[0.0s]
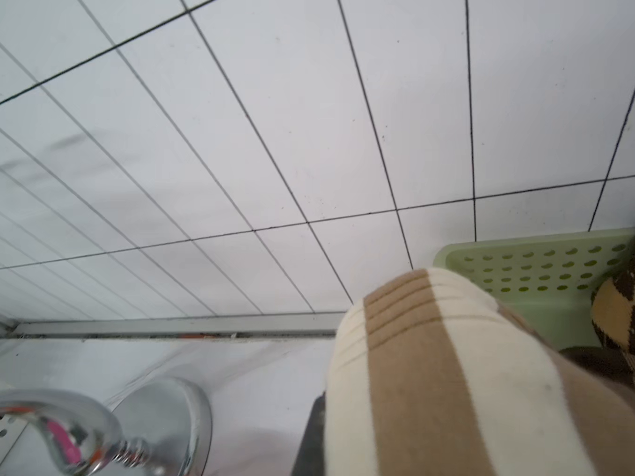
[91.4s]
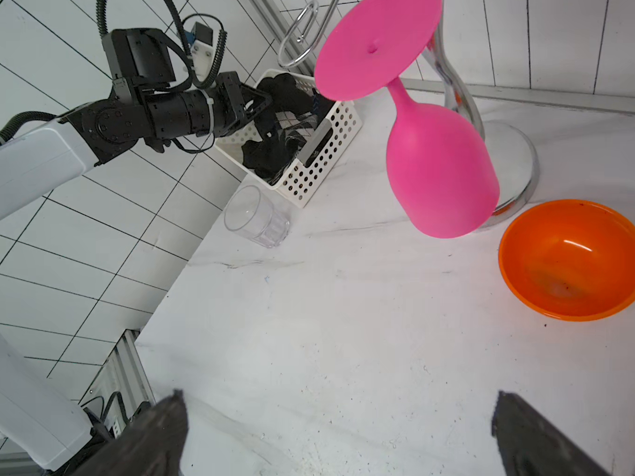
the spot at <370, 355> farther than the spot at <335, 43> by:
214 mm.
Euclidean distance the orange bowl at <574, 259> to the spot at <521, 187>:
99 mm.
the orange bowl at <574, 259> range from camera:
304 mm.
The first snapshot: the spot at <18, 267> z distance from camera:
473 mm.
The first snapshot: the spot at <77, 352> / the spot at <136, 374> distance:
149 mm.
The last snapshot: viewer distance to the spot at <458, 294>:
372 mm.
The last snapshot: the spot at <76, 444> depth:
434 mm.
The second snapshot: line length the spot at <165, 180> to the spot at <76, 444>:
454 mm.
